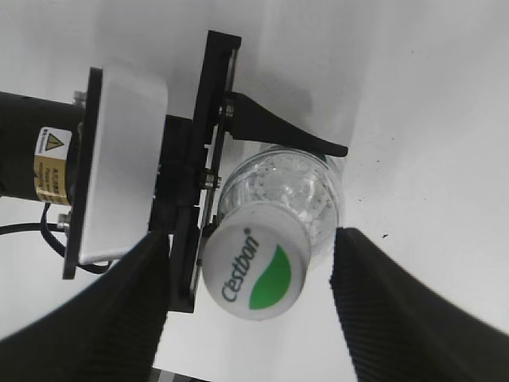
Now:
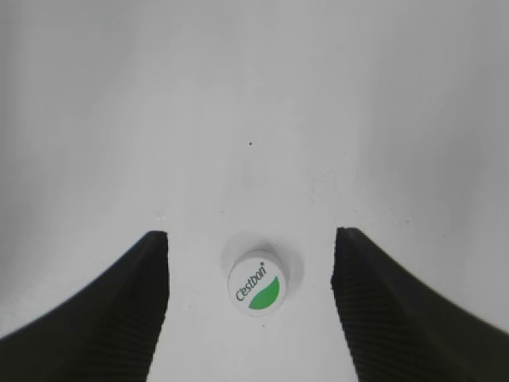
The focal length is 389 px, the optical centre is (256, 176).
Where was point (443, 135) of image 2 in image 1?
out of view
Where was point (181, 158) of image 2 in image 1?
out of view
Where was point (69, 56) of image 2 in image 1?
out of view
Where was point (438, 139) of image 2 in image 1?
out of view
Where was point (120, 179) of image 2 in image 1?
out of view
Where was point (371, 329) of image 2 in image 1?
on the gripper
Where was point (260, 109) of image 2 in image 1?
out of view
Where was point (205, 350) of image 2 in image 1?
out of view
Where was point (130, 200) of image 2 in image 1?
out of view
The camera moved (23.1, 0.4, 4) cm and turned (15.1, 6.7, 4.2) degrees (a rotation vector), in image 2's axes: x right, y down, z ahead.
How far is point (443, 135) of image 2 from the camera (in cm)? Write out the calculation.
In image 1: out of view, so can't triangulate
Depth ≈ 19.4 cm
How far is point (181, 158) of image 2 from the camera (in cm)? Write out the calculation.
In image 1: out of view, so can't triangulate
Depth ≈ 21.1 cm
